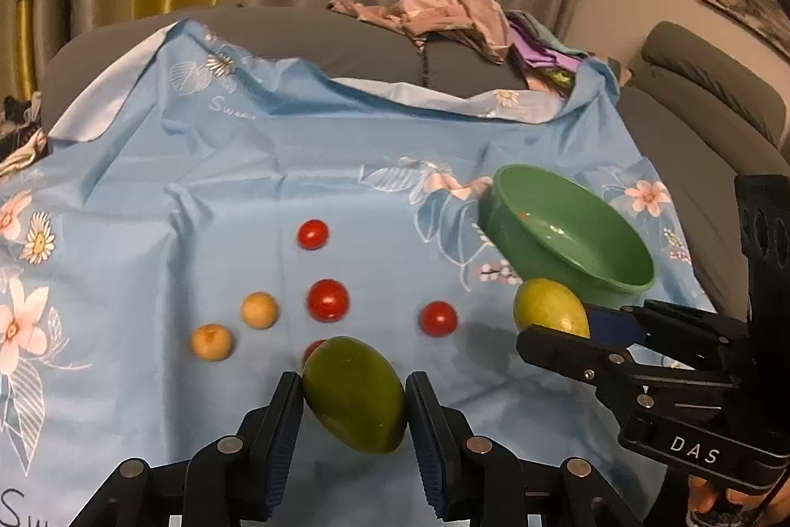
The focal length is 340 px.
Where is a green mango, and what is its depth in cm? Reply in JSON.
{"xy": [354, 402], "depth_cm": 10.1}
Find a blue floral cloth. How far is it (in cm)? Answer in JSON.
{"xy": [137, 223], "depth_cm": 24.3}
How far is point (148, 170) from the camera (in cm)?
34.2
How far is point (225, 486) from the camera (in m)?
0.062
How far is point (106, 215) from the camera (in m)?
0.254
